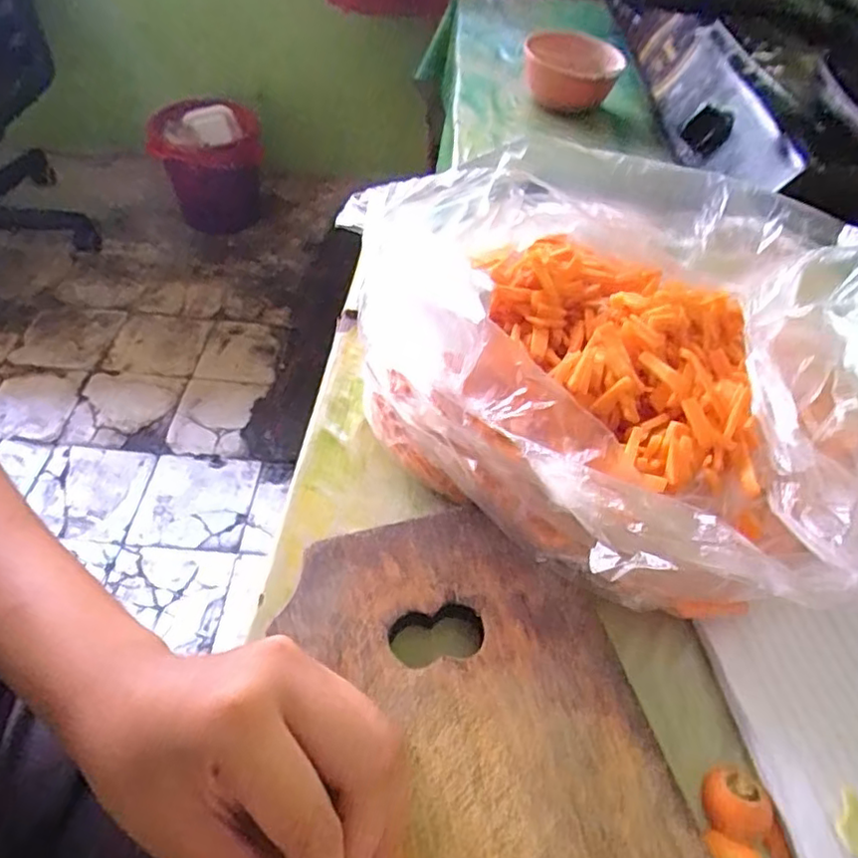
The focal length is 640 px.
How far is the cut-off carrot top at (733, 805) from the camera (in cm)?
24.2
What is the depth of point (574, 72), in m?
0.817
